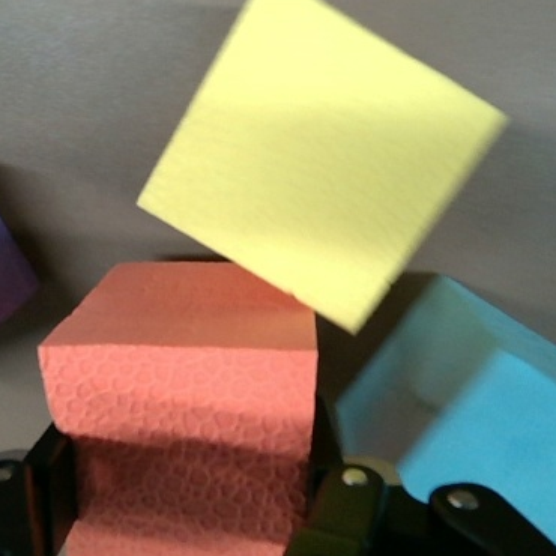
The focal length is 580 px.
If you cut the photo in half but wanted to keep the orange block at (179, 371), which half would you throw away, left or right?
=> Right
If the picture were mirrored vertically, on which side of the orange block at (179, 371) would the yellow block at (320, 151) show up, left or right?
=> Right
